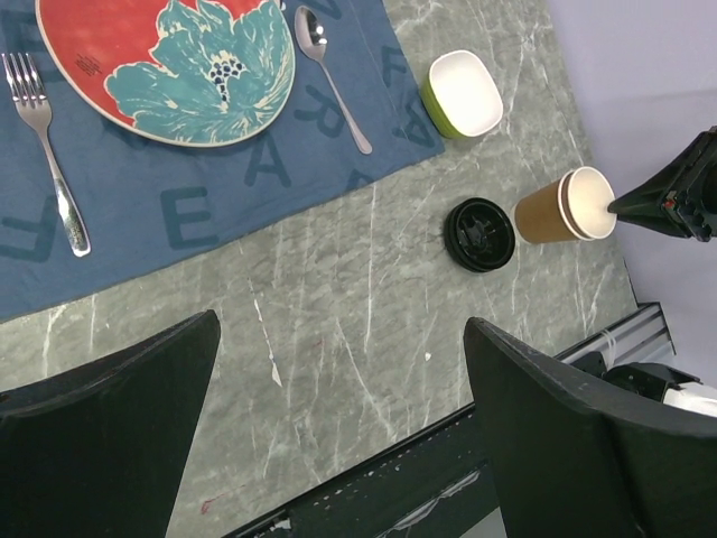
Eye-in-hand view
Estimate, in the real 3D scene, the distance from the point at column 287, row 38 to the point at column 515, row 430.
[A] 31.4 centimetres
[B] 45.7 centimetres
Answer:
[B]
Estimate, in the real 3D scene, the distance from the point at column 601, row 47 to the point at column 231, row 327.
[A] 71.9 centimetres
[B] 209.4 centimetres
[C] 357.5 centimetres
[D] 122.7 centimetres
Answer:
[A]
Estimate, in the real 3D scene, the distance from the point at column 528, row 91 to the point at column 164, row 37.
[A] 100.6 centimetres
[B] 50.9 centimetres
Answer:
[B]
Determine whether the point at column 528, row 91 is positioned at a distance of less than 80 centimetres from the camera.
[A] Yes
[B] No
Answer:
[A]
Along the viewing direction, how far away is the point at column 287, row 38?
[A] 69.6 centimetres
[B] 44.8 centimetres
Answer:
[B]
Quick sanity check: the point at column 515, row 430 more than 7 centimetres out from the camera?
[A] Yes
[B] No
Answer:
[A]
